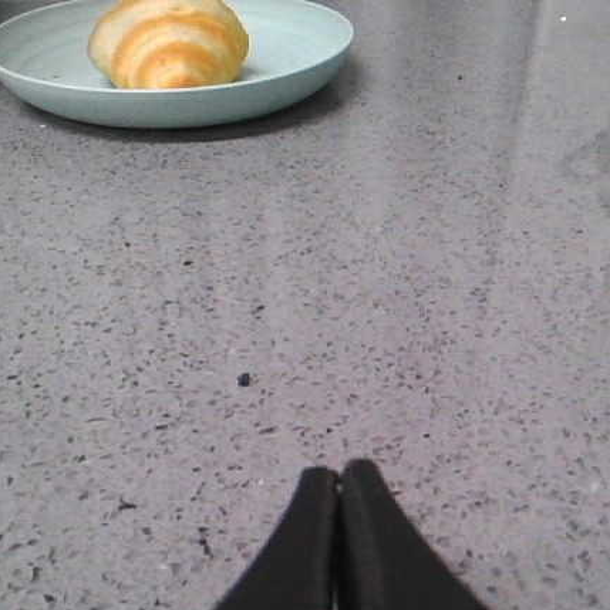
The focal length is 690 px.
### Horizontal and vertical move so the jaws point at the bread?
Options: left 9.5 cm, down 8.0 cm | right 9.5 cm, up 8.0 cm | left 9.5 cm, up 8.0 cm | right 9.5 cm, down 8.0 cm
left 9.5 cm, up 8.0 cm

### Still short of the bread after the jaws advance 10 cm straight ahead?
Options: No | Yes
Yes

